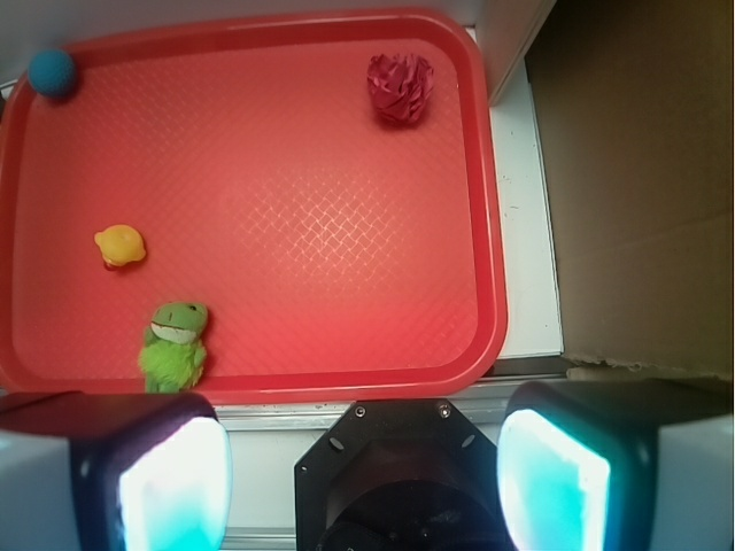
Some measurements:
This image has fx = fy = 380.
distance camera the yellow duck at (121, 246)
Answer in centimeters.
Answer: About 30.3 centimeters
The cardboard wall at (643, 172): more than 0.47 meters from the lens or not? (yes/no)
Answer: No
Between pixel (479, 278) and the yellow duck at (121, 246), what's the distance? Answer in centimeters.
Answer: About 29.6 centimeters
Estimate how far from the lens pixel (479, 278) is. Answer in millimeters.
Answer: About 313 millimeters
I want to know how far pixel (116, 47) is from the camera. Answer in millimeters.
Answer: About 326 millimeters
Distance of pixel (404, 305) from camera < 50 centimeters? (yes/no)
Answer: Yes
